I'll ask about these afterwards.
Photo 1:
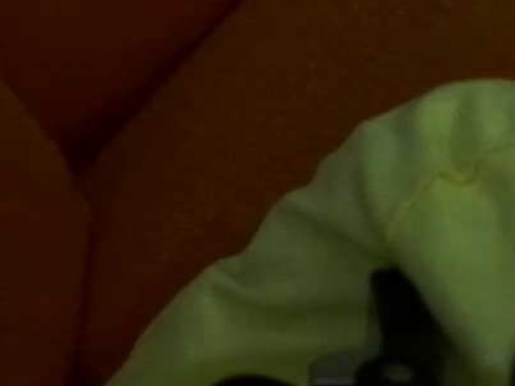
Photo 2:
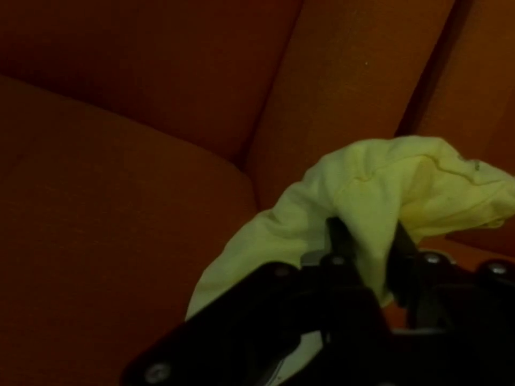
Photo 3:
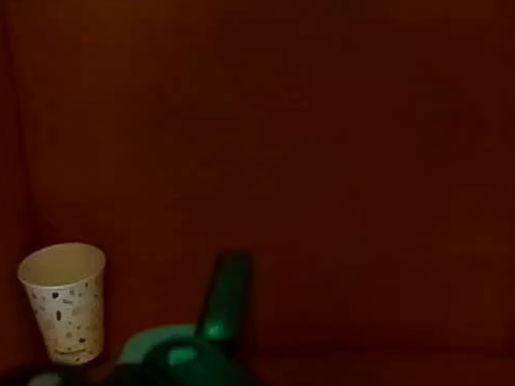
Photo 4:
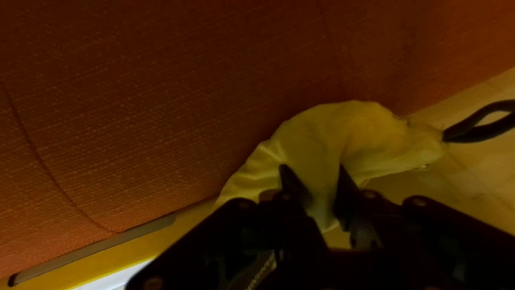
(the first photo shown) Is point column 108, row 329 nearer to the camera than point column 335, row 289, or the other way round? Point column 335, row 289.
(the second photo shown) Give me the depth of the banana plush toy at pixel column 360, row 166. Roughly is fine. 16 centimeters.
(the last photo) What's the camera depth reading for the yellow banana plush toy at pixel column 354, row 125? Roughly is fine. 16 centimeters.
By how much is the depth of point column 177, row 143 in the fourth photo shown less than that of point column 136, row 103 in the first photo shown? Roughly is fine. 23 centimeters.
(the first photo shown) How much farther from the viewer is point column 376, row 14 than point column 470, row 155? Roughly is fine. 8 centimeters.
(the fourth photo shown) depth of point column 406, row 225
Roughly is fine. 10 centimeters.
